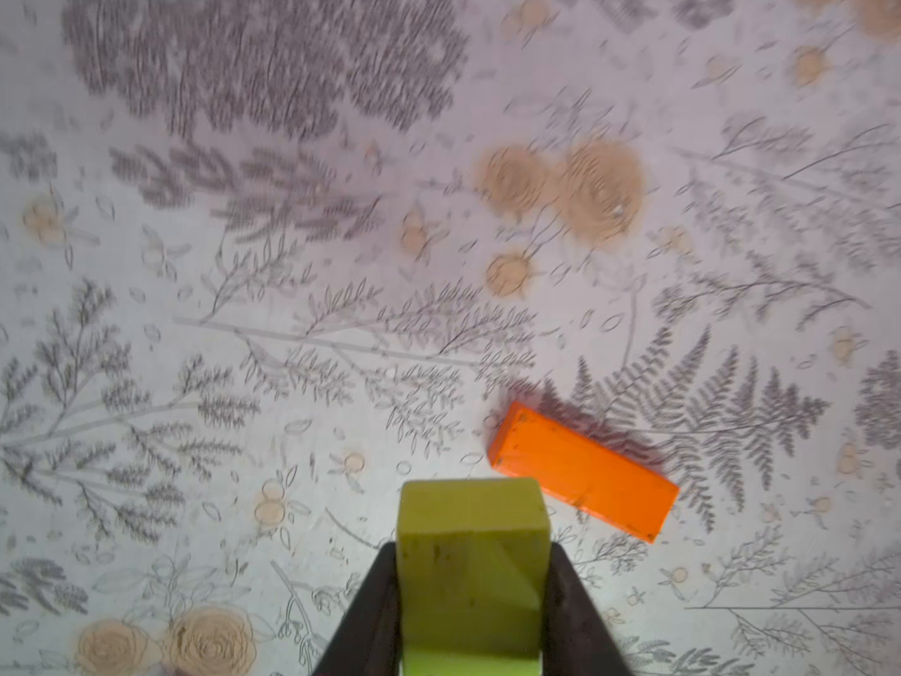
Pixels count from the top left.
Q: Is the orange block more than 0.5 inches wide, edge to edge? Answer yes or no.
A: Yes.
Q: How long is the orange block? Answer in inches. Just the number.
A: 3.5
